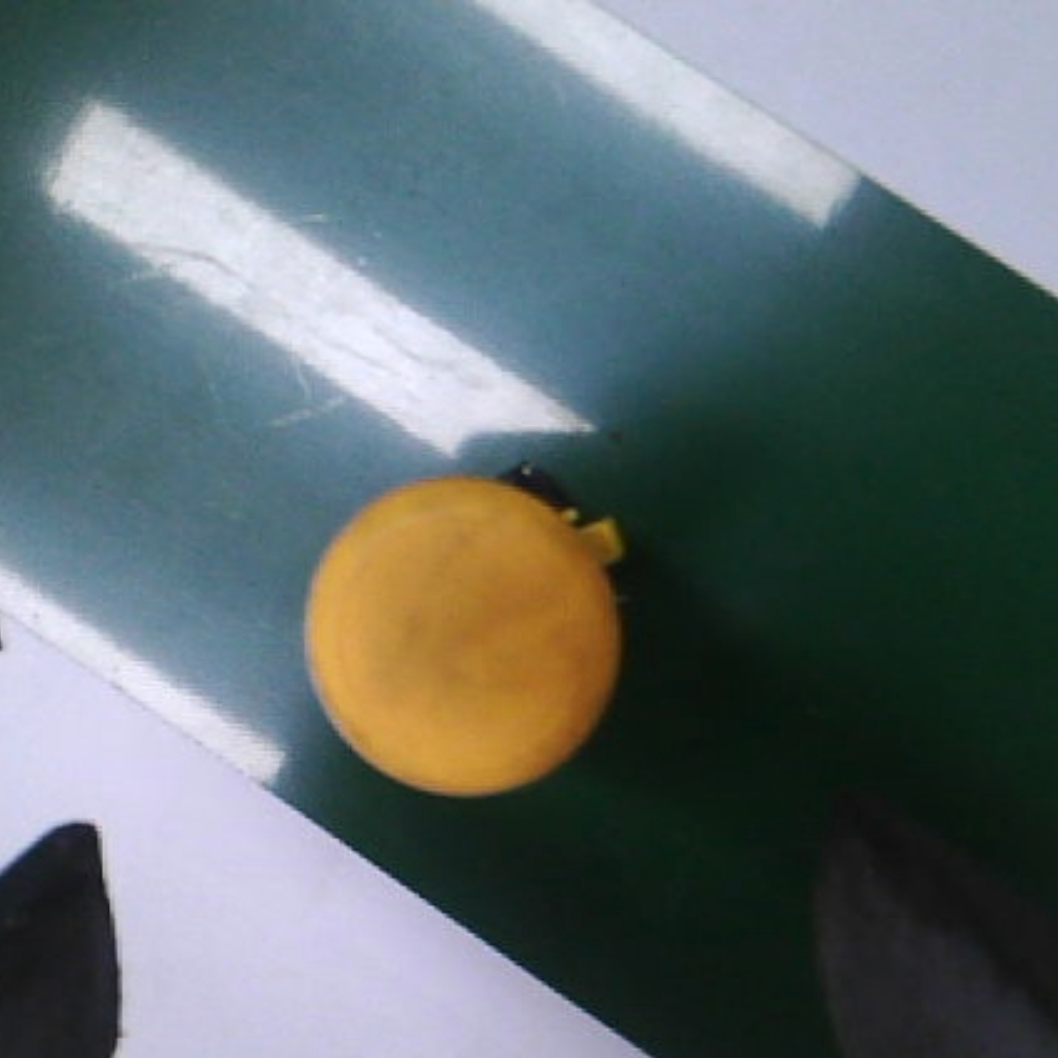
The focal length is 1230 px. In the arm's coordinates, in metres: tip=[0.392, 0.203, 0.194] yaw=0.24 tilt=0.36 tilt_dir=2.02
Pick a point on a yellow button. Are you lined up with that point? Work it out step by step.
Yellow button: at (465, 637)
Where the gripper would land: (525, 748)
Gap right in the image ≈ -0.004 m
Gap up in the image ≈ 0.024 m
Image right, in the arm's axes = (cos(yaw), sin(yaw)) = (cos(0.24), sin(0.24)) = (0.971, 0.238)
Image up, in the arm's axes = (-sin(yaw), cos(yaw)) = (-0.238, 0.971)
Move = gap right · image right + gap up · image up = -0.004 · (0.971, 0.238) + 0.024 · (-0.238, 0.971) = (-0.010, 0.022) m
New position = tip + move = (0.392, 0.203) + (-0.010, 0.022) = (0.382, 0.225) m
Distance to move = √((-0.010)² + 0.022²) = 0.024 m
Lined up (within 0.02 m)? 0.024 ≥ 0.02, so no
